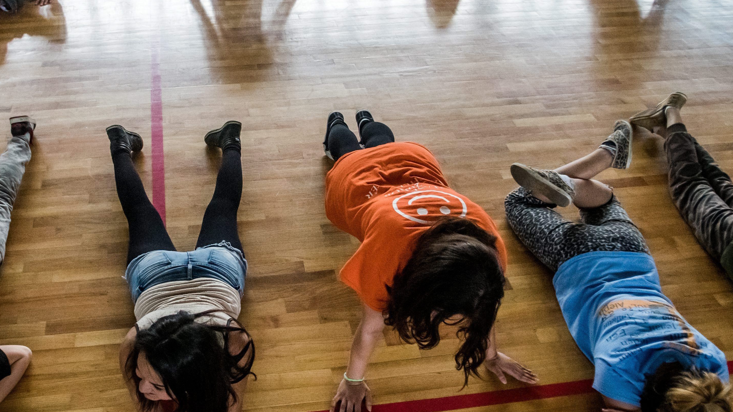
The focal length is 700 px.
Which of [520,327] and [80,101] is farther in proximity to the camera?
[80,101]

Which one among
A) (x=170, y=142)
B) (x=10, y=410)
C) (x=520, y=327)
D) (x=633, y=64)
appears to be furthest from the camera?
(x=633, y=64)

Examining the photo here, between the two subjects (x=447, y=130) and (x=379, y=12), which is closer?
(x=447, y=130)

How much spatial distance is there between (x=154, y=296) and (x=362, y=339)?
2.60 feet

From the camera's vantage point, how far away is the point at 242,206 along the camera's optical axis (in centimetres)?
346

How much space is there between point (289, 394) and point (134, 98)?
2.22 meters

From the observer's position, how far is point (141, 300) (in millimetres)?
2559

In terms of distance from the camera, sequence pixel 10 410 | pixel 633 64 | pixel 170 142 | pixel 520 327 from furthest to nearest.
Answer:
pixel 633 64 → pixel 170 142 → pixel 520 327 → pixel 10 410

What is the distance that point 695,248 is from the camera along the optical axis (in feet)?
11.8

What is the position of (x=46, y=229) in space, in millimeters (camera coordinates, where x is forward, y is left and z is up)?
(3205, 1565, -115)

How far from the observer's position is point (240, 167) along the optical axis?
3432mm

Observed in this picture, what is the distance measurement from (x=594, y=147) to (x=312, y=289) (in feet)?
6.14

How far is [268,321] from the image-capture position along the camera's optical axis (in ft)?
9.72

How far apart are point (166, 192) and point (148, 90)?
99 cm

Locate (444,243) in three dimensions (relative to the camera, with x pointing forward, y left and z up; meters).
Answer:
(2.15, -0.22, -0.11)

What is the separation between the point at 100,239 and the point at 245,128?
1.11m

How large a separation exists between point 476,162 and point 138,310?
6.74 feet

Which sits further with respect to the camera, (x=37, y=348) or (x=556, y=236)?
(x=556, y=236)

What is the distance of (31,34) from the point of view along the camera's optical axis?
14.9 feet

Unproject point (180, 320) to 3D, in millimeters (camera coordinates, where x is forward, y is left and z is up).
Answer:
(2099, 582, -355)

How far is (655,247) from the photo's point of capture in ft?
11.7

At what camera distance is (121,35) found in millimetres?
4628

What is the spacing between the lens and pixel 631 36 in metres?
5.12
